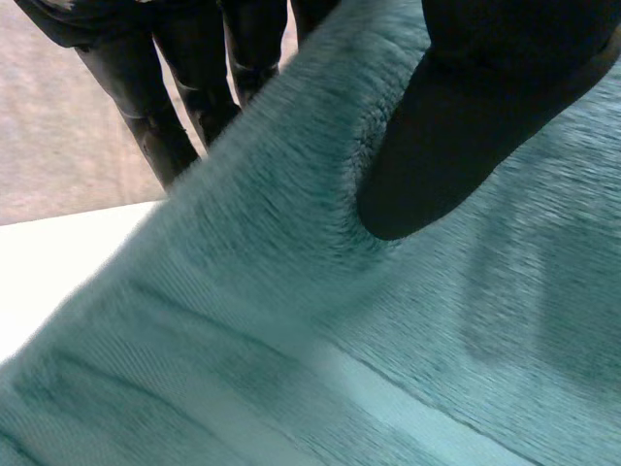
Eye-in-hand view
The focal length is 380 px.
[request] Camera-to-surface at (77, 234) range (inches)? Leave out the unit.
[reply] 18.1
[request] What distance is the surface at (37, 92) from the camera at (inches)? Leave out the unit.
[reply] 19.2
[request] Tell me if the surface at (56, 218) is beyond 30 inches from the camera. Yes or no?
[reply] no
[request] Tell me the distance from the viewpoint to the surface at (107, 186). (Unit: inches) Leave out the unit.
[reply] 22.2
[request] How distant is the surface at (107, 186) from the surface at (56, 218) (inches)? Leave out the unit.
[reply] 3.2
